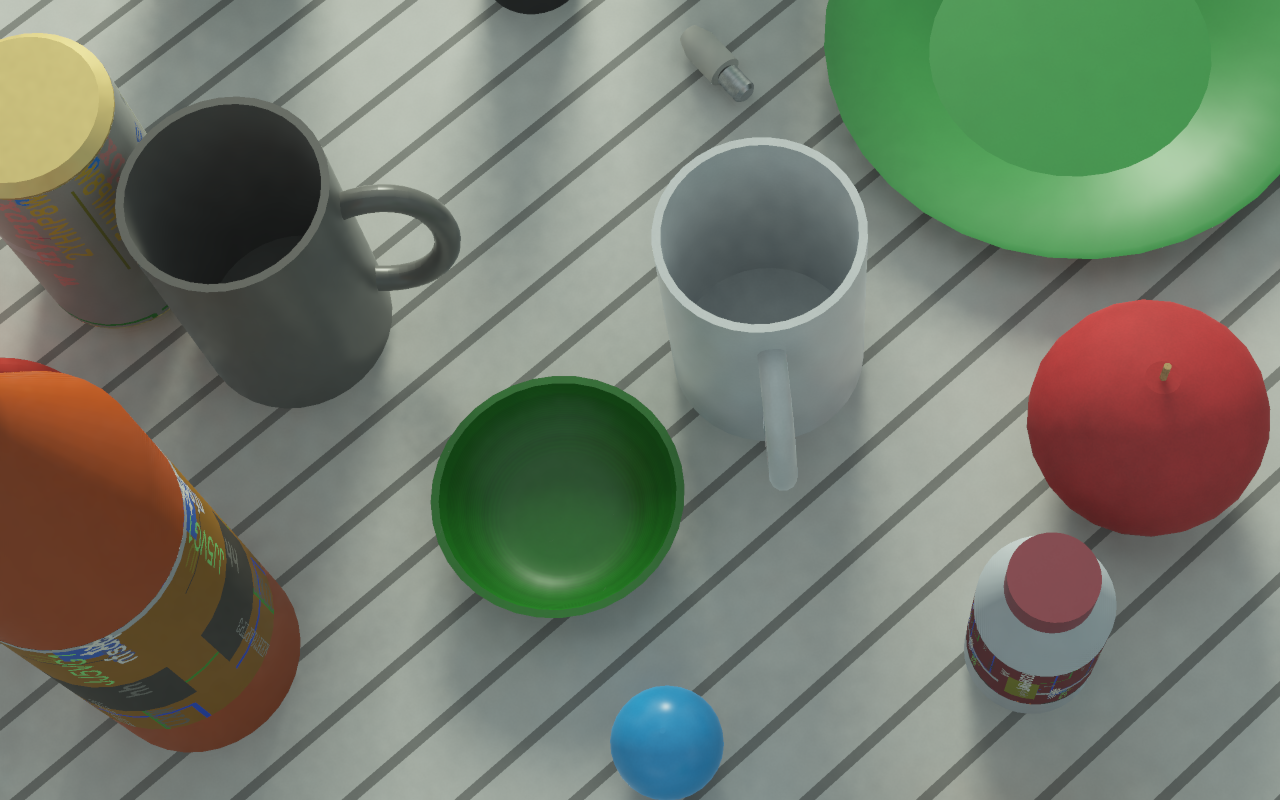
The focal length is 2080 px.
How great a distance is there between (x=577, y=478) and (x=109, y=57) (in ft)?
0.918

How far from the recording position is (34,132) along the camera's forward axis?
72.2 cm

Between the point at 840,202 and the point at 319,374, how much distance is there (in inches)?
8.26

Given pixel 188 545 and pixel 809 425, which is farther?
pixel 809 425

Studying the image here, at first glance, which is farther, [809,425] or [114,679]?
[809,425]

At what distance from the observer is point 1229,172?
79.6cm

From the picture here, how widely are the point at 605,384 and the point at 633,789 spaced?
0.148 m

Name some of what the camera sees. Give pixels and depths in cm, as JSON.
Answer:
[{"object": "bowl", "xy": [557, 496], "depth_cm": 78.3}, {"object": "ball", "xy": [671, 752], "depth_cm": 70.9}]

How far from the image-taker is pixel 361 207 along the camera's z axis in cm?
73.3

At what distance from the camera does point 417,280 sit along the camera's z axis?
31.17 inches

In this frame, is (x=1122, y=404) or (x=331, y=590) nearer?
(x=1122, y=404)

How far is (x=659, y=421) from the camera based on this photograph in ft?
2.513

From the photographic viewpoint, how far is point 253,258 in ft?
2.723

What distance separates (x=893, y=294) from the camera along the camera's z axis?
80.5 cm

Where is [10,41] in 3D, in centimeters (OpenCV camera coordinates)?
(-22.3, -12.7, 73.7)

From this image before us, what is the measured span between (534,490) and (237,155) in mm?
166

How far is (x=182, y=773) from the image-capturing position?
2.495 feet

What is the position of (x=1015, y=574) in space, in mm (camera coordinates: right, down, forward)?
(120, 56, 664)
